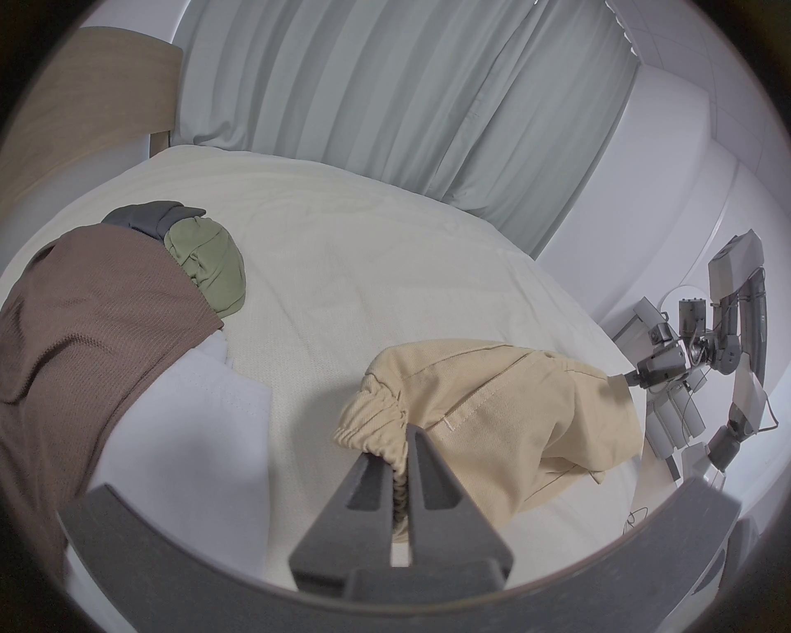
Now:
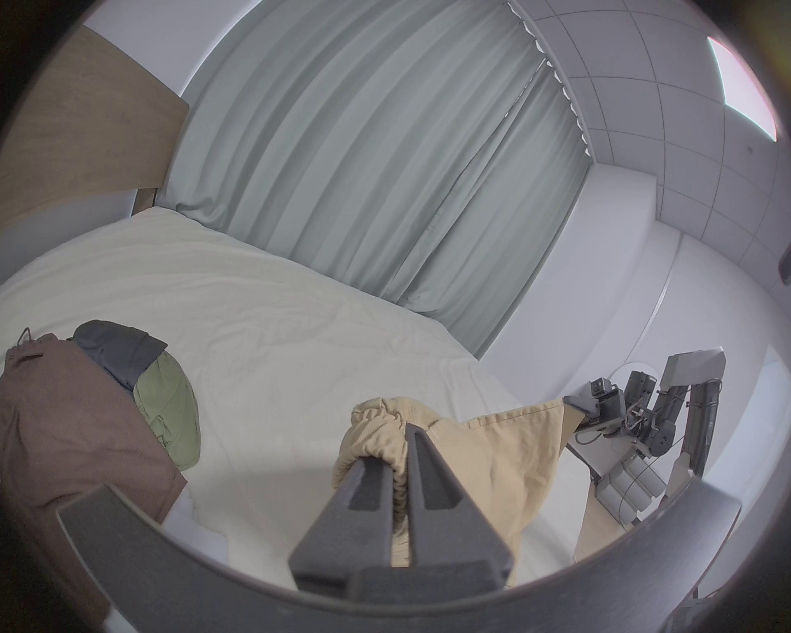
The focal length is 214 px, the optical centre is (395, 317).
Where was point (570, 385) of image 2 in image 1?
[625, 299]
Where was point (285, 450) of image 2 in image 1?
[348, 293]
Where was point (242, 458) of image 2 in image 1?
[296, 300]
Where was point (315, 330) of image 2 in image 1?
[364, 208]
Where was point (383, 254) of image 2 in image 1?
[422, 147]
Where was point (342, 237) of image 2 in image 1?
[375, 133]
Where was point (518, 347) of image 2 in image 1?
[572, 253]
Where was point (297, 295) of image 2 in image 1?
[338, 185]
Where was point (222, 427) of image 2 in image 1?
[272, 274]
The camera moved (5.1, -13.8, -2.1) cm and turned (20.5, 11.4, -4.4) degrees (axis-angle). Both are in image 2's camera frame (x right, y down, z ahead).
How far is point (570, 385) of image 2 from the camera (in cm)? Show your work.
Same point in image 1: (625, 299)
Lens distortion: too large to triangulate
Depth ≈ 163.7 cm
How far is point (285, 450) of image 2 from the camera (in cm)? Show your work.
Same point in image 1: (348, 293)
Lens distortion: too large to triangulate
Depth ≈ 25.6 cm
